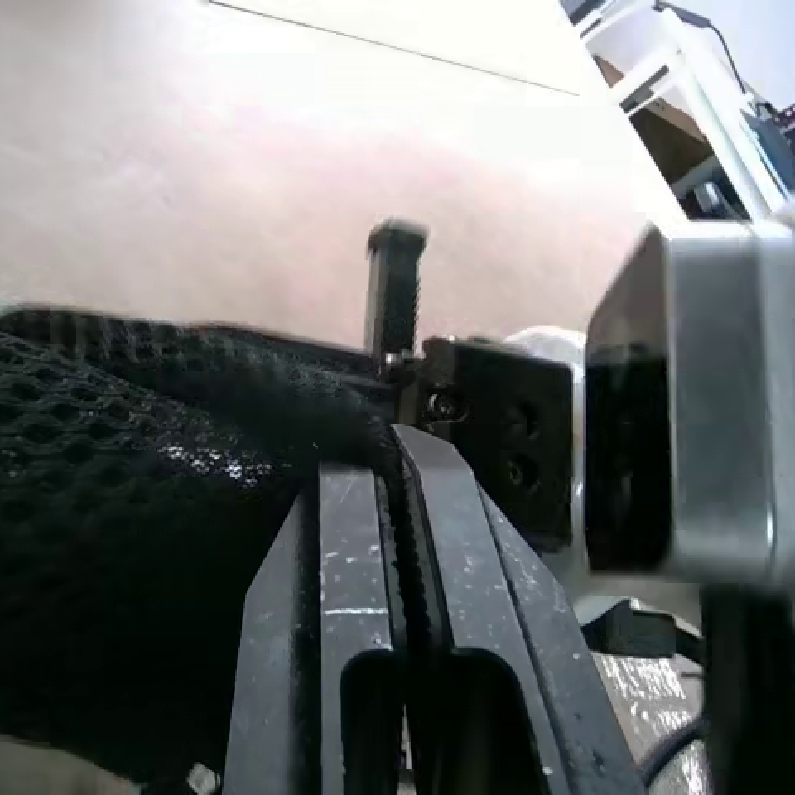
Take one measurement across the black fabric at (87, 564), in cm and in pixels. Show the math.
Physical span: about 6.2 cm
Opposite edges: (87, 315), (87, 757)
Span in pixels = 757 - 315 = 442 px
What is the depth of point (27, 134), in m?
0.175
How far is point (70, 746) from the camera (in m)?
0.089
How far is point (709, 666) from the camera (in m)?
0.091
